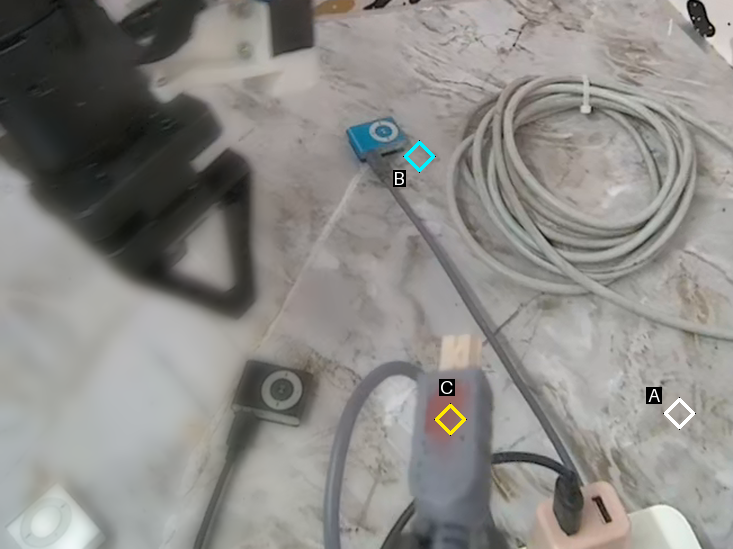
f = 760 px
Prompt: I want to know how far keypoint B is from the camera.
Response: Approximately 0.592 metres.

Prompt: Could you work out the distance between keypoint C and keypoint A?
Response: They're about 0.418 metres apart.

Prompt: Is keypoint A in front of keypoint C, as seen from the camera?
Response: No

